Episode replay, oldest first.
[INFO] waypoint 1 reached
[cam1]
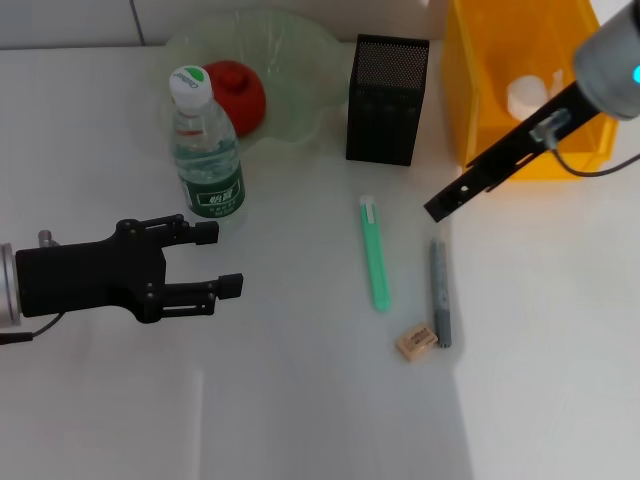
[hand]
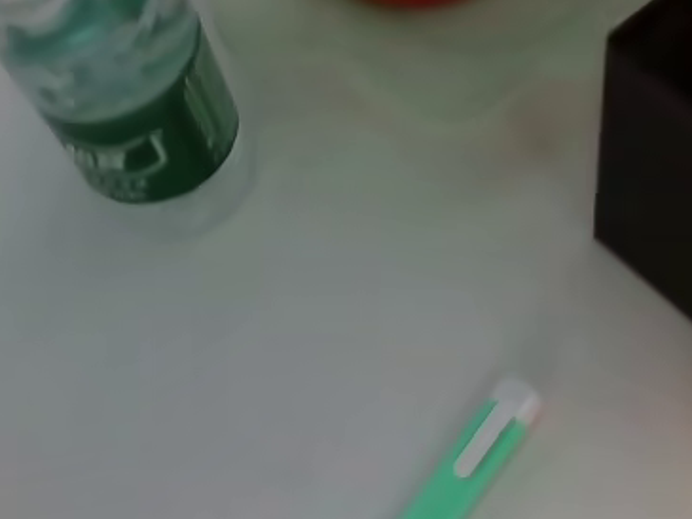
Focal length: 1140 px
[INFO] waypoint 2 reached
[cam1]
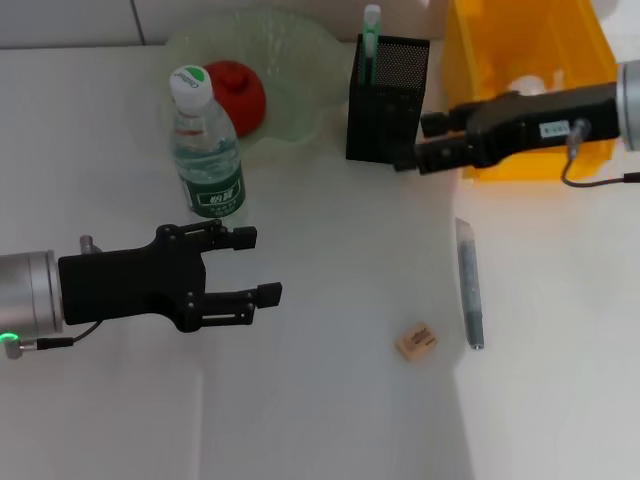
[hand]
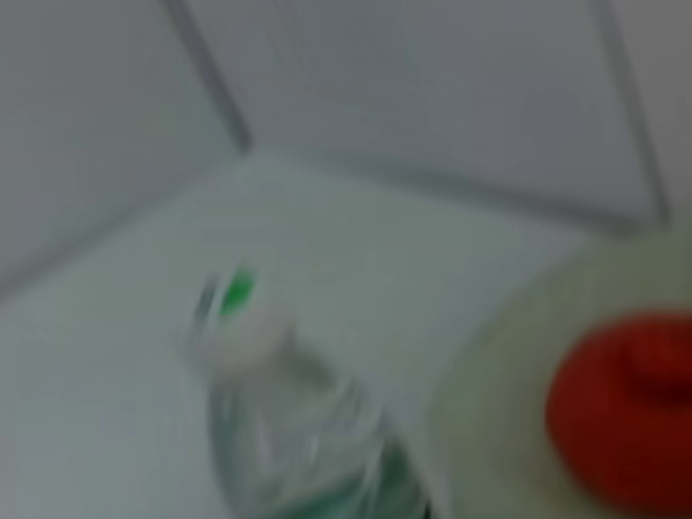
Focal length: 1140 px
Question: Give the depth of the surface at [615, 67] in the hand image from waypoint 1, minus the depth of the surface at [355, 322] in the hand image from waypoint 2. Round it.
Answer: -0.32 meters.

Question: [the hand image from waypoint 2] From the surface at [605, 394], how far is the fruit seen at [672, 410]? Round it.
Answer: 0.02 meters.

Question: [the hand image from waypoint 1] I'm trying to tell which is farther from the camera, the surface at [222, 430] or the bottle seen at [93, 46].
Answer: The surface at [222, 430].

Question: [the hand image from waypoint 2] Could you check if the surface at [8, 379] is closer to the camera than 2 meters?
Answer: Yes.

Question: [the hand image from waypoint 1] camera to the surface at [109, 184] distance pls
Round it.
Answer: 0.37 meters.

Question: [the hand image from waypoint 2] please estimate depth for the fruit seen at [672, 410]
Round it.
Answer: 0.40 meters.

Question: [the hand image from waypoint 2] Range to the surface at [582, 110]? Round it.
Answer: 0.58 meters.

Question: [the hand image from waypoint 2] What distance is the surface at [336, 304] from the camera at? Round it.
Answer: 0.64 meters.

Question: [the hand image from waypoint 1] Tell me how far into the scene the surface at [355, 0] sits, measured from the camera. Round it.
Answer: 0.44 meters.

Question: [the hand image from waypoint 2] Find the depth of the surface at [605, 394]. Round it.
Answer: 0.42 meters.

